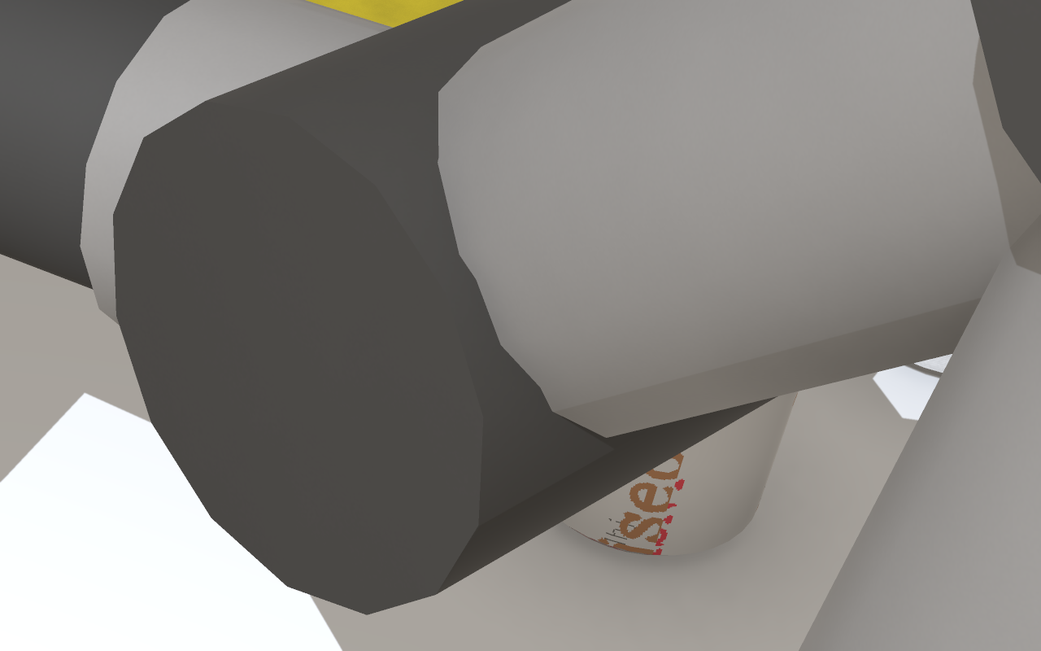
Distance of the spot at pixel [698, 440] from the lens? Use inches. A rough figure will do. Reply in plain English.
Roughly 21 in from the viewpoint.
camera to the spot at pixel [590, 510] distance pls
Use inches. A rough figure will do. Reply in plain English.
I'd say 28 in.
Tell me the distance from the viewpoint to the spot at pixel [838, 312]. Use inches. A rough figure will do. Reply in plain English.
Roughly 16 in from the viewpoint.
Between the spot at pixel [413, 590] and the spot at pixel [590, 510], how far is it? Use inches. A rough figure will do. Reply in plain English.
Somewhere around 9 in.
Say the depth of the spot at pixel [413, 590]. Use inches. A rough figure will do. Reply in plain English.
It's about 20 in away.
